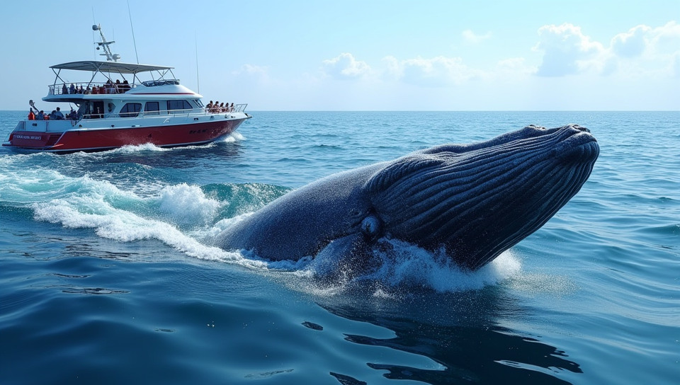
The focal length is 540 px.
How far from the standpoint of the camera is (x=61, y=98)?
36344 mm

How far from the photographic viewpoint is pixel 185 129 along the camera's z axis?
3747cm

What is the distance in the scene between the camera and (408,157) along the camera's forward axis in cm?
601

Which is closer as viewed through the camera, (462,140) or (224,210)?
(224,210)

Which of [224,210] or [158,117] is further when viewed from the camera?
[158,117]

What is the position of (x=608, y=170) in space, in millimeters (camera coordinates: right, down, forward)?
(10761, -896, 21844)

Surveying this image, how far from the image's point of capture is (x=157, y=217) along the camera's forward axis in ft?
39.4

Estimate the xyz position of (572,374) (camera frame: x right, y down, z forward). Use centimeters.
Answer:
(197, 154, 461)

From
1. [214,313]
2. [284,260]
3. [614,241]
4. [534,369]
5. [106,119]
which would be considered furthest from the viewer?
[106,119]

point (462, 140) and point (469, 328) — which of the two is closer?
point (469, 328)

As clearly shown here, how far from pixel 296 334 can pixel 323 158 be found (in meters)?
23.2

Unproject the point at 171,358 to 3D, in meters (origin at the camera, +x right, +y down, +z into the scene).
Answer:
(-1.41, 1.38, 4.54)

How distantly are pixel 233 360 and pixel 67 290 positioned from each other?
9.35 ft

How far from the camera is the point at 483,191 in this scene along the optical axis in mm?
5242

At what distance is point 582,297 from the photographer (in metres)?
6.89

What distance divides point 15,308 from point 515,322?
5.21 metres

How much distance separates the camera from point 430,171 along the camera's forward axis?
567cm

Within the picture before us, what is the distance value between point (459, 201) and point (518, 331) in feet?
4.62

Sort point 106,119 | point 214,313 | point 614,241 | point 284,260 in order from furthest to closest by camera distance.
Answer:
point 106,119 → point 614,241 → point 284,260 → point 214,313

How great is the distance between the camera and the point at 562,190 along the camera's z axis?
197 inches

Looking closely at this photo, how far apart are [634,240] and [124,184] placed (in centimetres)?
1544

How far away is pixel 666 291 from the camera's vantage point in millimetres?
7633

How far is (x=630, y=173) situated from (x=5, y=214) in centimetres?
2061
